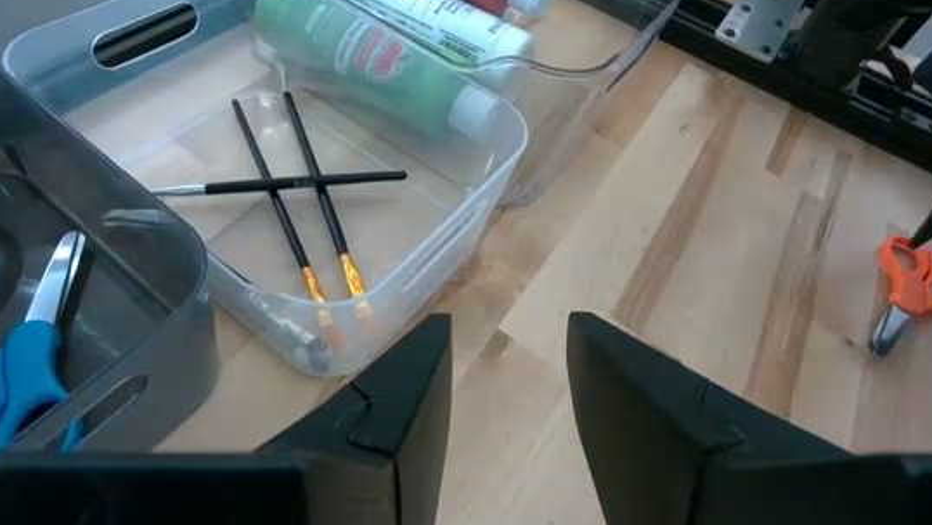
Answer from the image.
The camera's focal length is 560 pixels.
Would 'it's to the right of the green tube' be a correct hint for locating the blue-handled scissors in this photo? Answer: No
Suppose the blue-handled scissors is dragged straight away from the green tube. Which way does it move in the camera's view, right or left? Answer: Left
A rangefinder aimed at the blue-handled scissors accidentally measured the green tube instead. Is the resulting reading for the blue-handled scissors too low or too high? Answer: Too high
